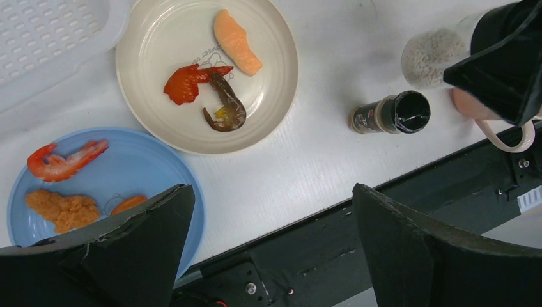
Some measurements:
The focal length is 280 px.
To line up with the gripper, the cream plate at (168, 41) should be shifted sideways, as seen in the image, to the right.
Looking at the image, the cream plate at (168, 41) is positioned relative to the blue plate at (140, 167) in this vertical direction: up.
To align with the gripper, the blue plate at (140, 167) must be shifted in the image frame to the right.
